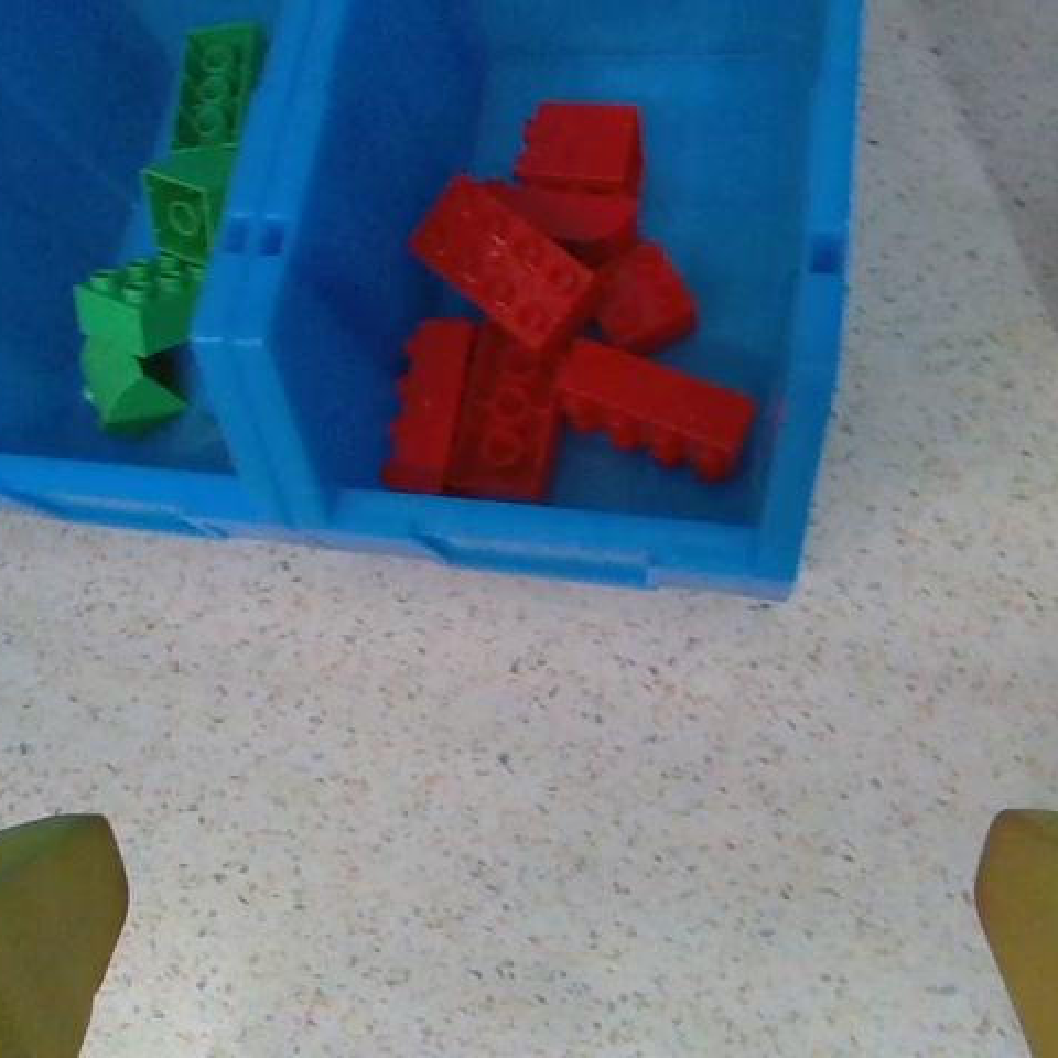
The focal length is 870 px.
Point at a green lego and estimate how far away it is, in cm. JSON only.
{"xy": [186, 186], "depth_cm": 32.0}
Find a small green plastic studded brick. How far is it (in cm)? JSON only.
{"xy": [225, 54], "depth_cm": 36.4}
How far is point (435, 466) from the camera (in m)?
0.289
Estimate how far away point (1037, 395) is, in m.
0.291
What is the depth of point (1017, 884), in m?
0.087
